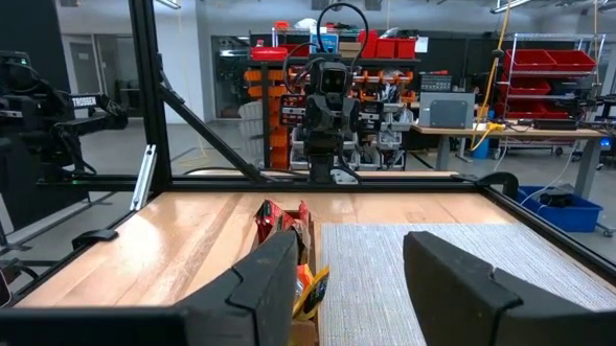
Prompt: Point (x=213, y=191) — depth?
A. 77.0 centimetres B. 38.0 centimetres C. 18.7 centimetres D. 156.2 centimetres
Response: A. 77.0 centimetres

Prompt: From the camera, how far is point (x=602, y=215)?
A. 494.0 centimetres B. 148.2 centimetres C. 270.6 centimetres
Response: C. 270.6 centimetres

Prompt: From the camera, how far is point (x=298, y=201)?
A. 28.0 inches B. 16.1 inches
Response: A. 28.0 inches

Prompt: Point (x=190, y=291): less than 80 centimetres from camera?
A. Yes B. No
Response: A. Yes

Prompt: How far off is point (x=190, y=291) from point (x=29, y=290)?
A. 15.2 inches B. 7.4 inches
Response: B. 7.4 inches

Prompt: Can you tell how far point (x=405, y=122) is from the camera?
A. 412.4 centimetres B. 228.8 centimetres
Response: B. 228.8 centimetres

